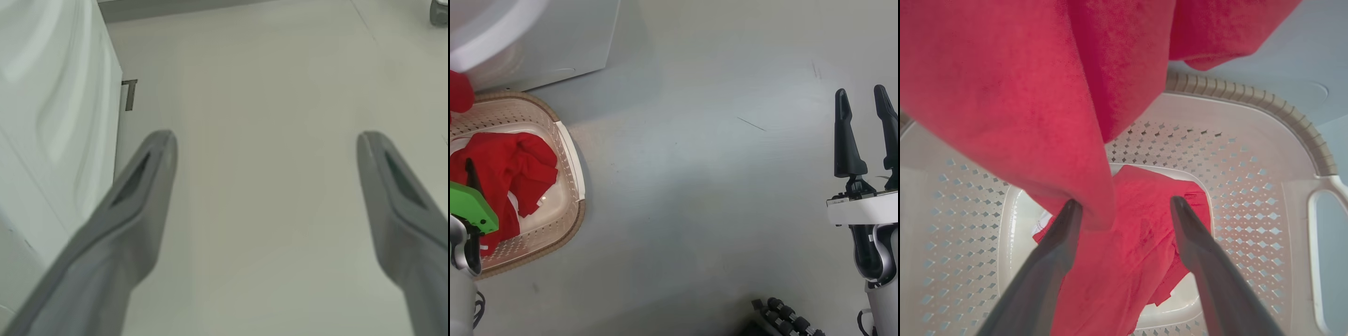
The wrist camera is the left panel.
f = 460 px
Prompt: Would you say the surface at 346,56 sits under 0.4 metres away from the camera? Answer in JSON.
Response: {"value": false}

Prompt: Would you say the surface at 192,309 sits under 0.9 metres away from the camera? Answer in JSON.
Response: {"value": true}

Prompt: Would you say the surface at 146,74 sits under 1 metre away from the camera? Answer in JSON.
Response: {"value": true}

Prompt: Would you say the surface at 232,109 sits under 0.5 metres away from the camera? Answer in JSON.
Response: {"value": false}

Prompt: Would you say the surface at 283,269 sits under 1.2 metres away from the camera? Answer in JSON.
Response: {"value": true}

Prompt: Would you say the surface at 289,151 sits under 0.3 metres away from the camera? Answer in JSON.
Response: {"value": false}

